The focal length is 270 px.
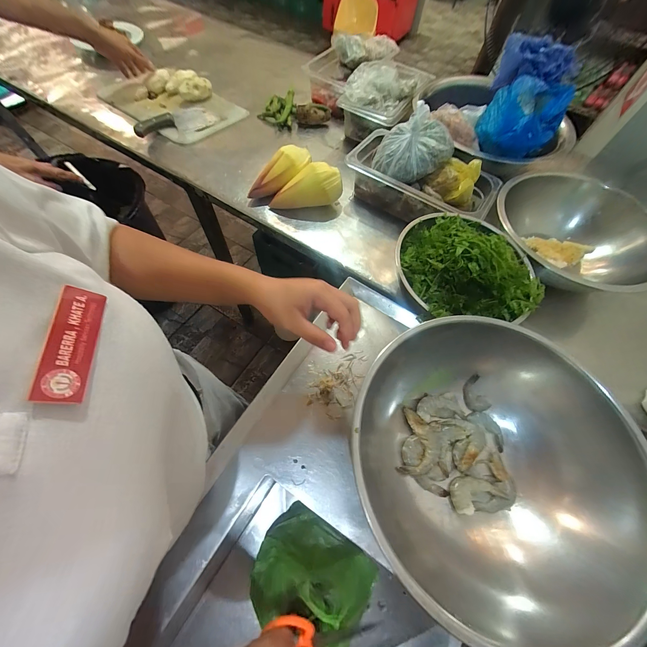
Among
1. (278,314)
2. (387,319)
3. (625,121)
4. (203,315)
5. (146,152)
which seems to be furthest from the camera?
(203,315)

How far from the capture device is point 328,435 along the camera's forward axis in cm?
38.2

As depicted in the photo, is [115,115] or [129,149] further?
[115,115]

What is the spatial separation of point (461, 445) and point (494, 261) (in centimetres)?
27.1

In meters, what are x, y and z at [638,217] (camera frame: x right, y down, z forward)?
(0.615, -0.206, 0.532)

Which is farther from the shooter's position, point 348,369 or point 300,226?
point 300,226

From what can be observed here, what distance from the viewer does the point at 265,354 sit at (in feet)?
4.446

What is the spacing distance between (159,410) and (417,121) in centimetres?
71.9

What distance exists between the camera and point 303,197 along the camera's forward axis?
0.652 metres

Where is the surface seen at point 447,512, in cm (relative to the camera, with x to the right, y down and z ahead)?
(16.0, 24.5, 35.2)

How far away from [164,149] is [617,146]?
1.459 m

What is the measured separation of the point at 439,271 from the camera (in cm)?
45.4

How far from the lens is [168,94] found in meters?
0.822

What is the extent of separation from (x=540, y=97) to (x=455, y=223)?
453mm

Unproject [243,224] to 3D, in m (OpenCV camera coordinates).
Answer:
(-0.530, -0.656, 1.814)

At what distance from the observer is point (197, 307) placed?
1.432m

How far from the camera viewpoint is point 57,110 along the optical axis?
0.798 m

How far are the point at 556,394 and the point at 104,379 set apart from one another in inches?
16.46

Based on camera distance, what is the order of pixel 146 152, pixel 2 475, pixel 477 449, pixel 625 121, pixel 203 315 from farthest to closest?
pixel 203 315, pixel 625 121, pixel 146 152, pixel 477 449, pixel 2 475

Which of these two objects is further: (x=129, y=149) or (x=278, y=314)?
(x=129, y=149)

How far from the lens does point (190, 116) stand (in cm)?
79.3

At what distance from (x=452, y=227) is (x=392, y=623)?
0.764 meters

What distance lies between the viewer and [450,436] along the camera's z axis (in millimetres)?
389
